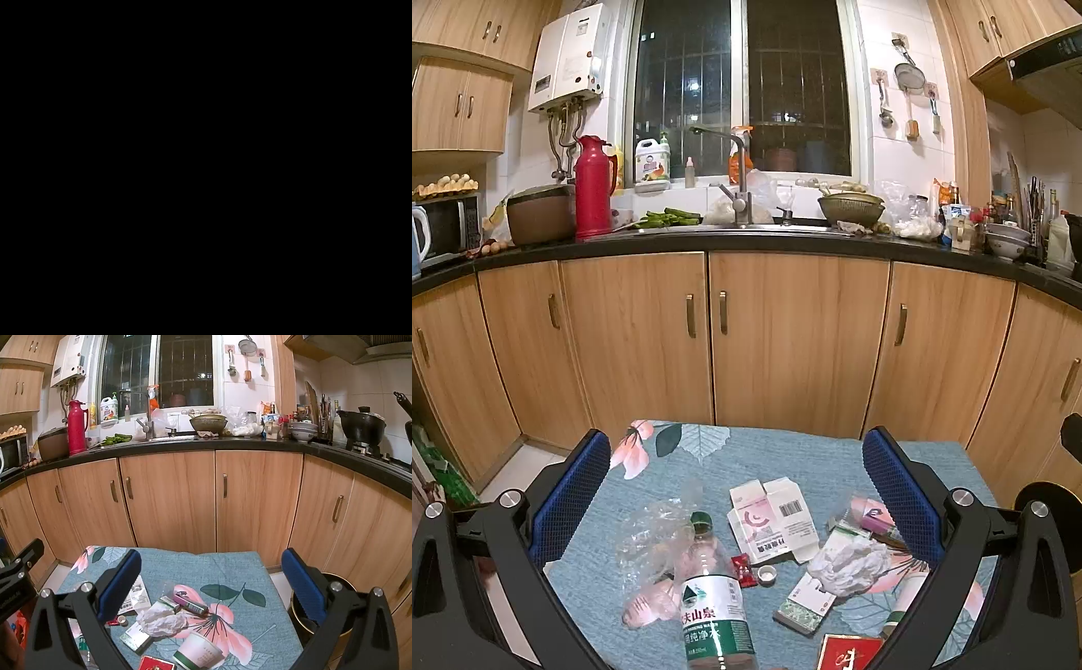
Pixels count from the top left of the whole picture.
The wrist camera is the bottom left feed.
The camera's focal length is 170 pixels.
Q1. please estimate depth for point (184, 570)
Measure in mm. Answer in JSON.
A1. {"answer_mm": 468}

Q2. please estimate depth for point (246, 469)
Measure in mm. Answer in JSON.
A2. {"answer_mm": 714}

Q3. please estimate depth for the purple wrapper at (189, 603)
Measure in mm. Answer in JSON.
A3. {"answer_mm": 343}

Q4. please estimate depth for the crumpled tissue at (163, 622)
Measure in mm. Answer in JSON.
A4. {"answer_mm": 287}

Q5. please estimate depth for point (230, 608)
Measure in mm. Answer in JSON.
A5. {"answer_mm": 350}

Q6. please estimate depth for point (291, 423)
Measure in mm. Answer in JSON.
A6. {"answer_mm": 854}

